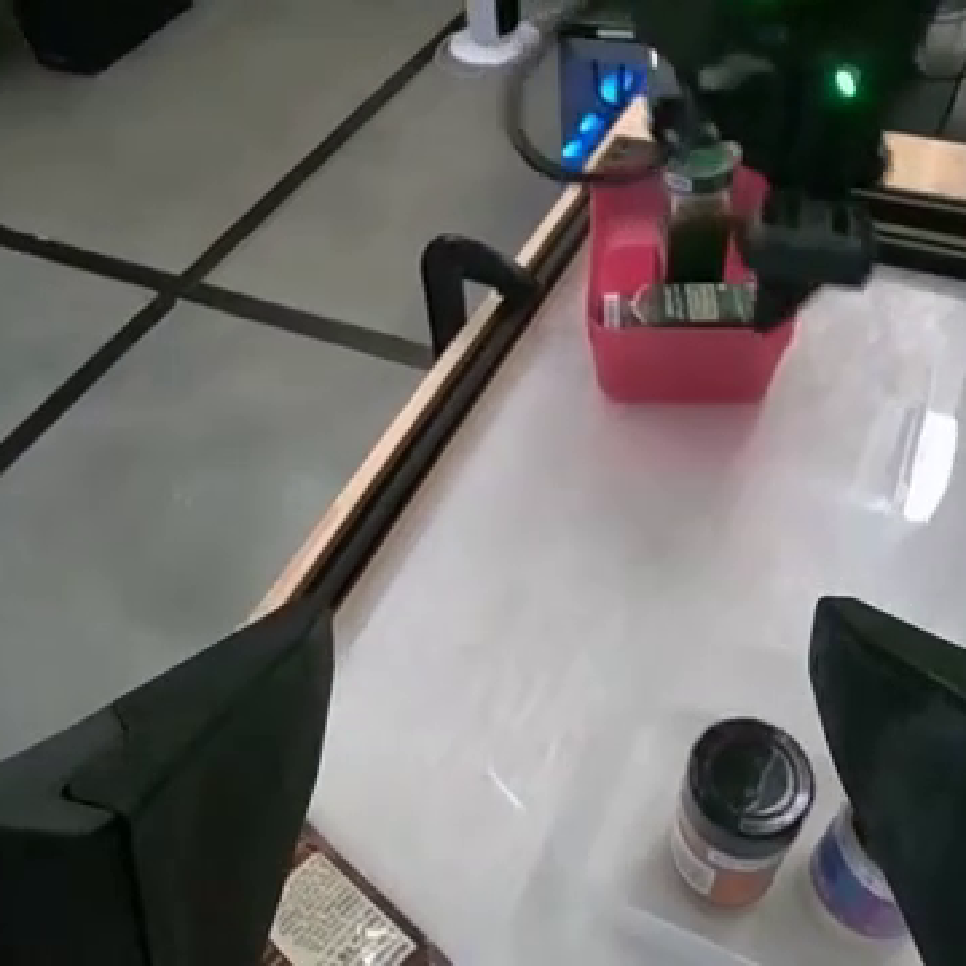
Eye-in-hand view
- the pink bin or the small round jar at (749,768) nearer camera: The small round jar.
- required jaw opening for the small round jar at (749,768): 41 millimetres.
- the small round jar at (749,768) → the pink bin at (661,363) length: 302 millimetres.
